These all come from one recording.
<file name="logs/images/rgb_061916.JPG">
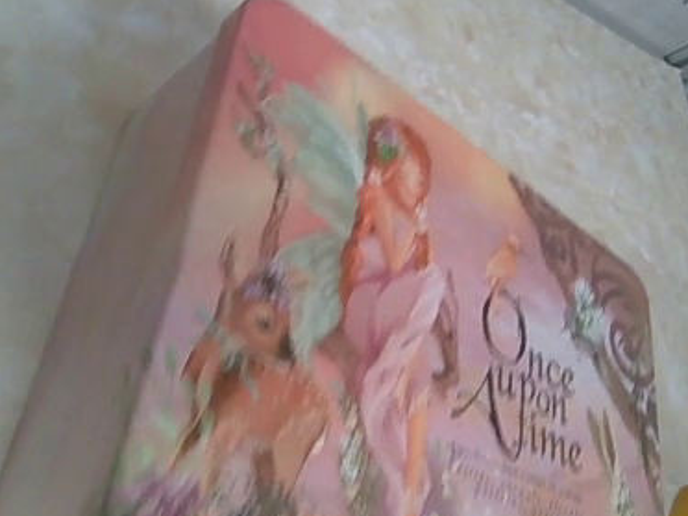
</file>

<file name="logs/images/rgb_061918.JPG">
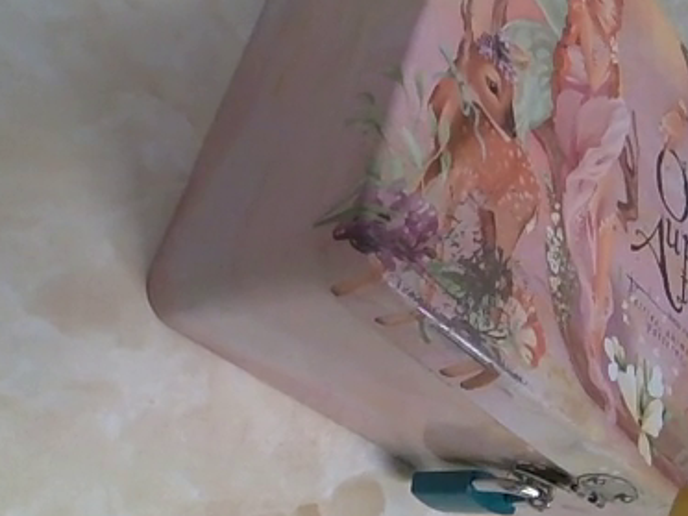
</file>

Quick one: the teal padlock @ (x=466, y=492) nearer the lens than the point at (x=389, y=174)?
no
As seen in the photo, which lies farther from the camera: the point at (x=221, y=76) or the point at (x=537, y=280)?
the point at (x=221, y=76)
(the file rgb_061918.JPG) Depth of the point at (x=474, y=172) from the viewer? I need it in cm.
17.3 centimeters
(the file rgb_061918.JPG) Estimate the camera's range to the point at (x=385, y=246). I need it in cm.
14.4 centimeters
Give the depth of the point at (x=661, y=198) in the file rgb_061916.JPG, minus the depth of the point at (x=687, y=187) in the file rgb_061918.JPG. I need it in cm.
36.3 centimeters
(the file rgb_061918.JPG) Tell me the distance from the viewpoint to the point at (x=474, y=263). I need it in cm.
16.6 centimeters
